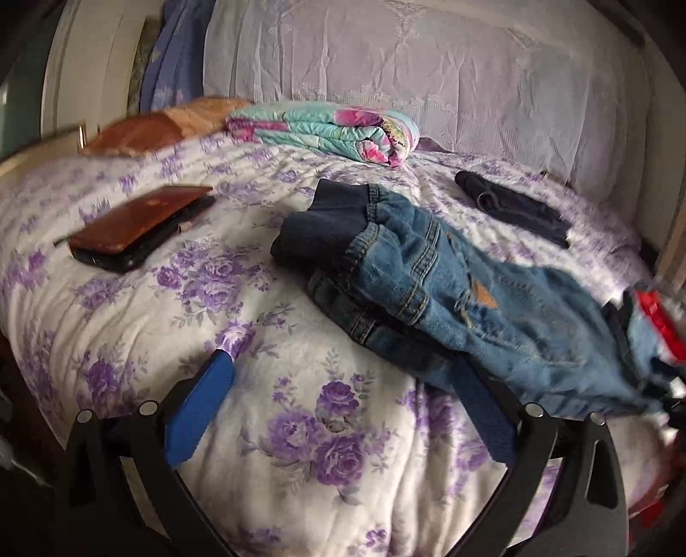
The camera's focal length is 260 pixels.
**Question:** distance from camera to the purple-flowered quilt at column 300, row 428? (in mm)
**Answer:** 88 mm

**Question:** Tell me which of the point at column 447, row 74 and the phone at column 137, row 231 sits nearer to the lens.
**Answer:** the phone at column 137, row 231

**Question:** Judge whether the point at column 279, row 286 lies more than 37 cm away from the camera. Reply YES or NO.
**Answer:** NO

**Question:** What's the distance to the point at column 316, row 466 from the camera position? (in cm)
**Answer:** 8.0 cm

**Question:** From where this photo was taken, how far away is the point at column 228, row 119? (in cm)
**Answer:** 55.0 cm

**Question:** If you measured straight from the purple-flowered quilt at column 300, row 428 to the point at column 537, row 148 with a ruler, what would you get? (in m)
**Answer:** 1.023 m

